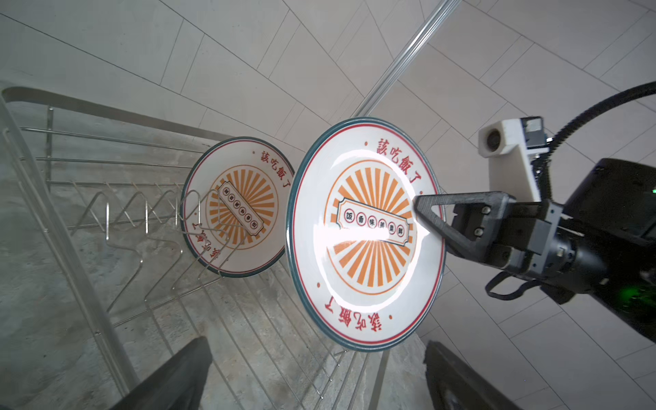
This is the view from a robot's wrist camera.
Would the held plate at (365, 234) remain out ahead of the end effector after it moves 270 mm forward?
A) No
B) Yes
A
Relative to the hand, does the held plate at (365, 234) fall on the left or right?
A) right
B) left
A
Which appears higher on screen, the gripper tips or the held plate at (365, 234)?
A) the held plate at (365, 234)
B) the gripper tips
A
